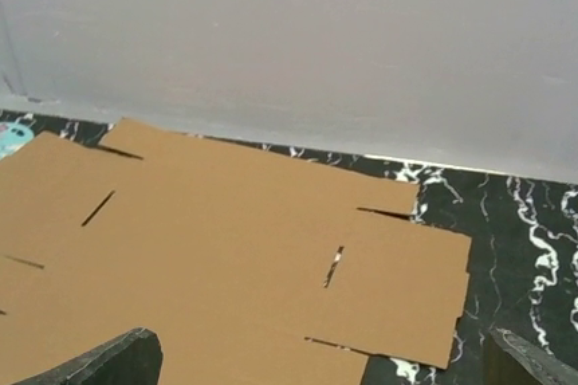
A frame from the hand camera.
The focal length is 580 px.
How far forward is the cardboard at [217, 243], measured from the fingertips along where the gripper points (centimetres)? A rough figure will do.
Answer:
31 centimetres
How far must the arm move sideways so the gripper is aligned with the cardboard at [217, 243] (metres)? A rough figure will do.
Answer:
left 0.12 metres
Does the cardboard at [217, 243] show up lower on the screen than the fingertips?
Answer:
no
